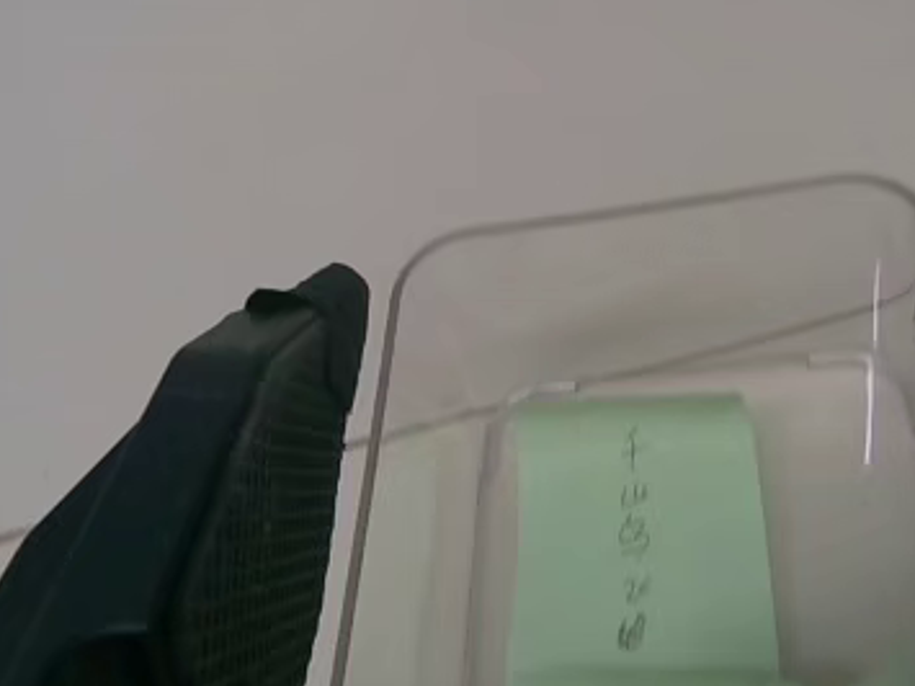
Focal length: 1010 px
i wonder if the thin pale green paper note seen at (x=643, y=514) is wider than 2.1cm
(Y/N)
Y.
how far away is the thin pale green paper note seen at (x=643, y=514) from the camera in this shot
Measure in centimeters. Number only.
21.1
